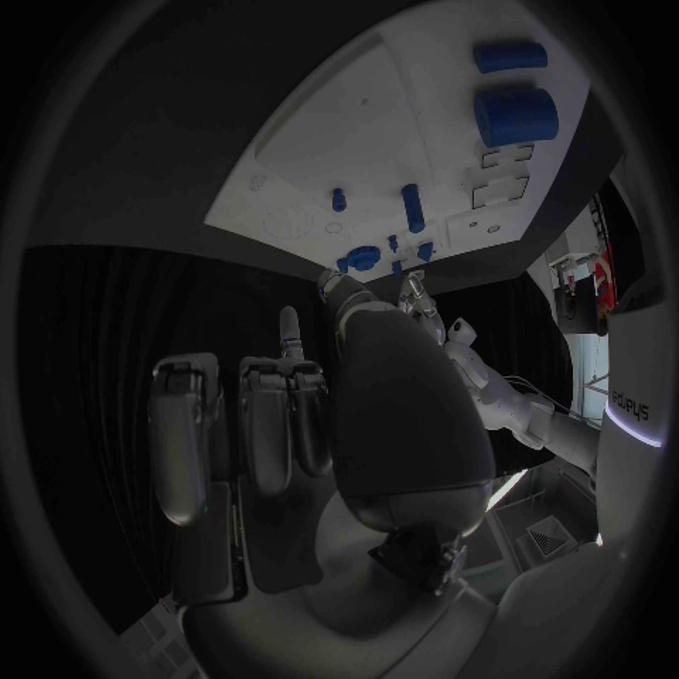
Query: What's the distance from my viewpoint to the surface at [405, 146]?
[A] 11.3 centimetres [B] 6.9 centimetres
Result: [A]
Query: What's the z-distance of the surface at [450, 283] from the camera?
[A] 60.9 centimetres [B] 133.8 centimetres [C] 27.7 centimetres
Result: [A]
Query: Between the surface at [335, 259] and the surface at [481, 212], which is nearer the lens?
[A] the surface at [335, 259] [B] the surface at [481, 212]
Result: [B]
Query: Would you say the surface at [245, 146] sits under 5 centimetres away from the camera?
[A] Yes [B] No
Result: [B]
